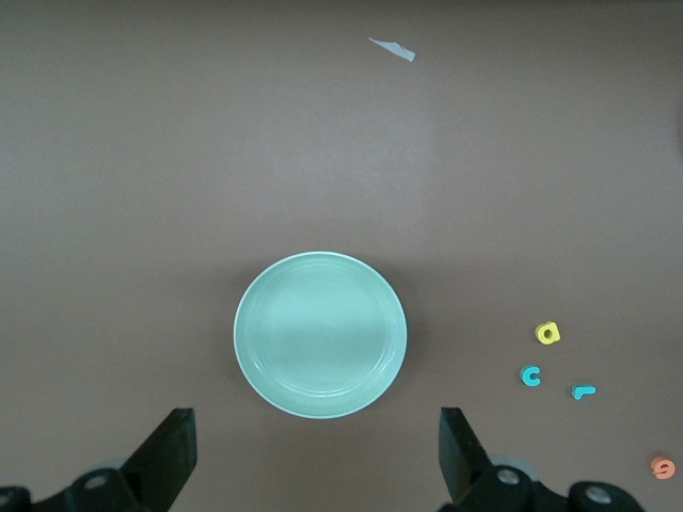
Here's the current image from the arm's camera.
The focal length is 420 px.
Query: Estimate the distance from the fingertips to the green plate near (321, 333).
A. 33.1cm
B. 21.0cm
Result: A.
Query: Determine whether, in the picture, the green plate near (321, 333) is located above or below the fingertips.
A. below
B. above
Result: B.
